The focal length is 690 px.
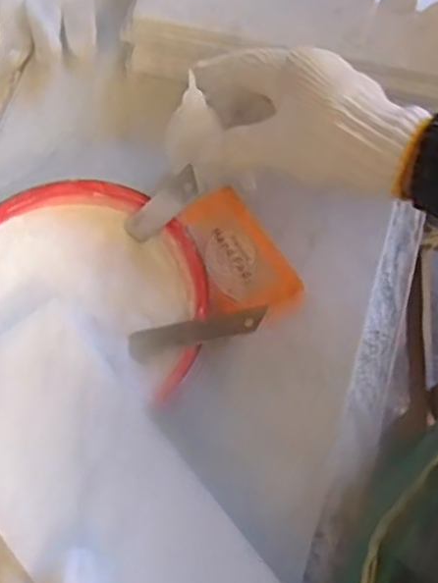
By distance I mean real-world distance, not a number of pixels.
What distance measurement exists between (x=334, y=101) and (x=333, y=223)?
108 millimetres

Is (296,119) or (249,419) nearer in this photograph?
(296,119)

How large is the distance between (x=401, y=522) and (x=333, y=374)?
4.83 inches

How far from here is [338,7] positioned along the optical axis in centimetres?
50.6

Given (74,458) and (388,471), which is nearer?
(74,458)

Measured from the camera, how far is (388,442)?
44.7 centimetres

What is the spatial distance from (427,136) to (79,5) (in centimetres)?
31.6

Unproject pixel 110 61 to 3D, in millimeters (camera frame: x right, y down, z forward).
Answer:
(-84, -176, 548)

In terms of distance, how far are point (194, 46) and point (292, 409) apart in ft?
0.878

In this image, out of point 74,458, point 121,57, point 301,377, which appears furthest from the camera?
point 121,57

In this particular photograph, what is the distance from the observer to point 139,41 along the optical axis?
523 millimetres

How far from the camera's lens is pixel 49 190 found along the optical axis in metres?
0.460

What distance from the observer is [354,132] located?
39.8 cm

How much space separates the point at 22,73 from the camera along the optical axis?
0.545 metres

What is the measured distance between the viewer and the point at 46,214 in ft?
1.496

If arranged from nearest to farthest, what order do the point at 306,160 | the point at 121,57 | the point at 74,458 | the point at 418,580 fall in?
the point at 418,580 → the point at 74,458 → the point at 306,160 → the point at 121,57

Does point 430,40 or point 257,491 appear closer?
point 257,491

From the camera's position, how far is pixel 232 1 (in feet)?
1.687

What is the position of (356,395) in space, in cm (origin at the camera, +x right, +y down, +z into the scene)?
(9.2, 6.9, 45.6)

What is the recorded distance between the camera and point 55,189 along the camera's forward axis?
0.460m

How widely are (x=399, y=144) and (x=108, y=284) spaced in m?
0.194

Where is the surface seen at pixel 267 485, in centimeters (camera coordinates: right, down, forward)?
(3.1, 12.6, 43.7)

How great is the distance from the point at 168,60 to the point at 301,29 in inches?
3.90
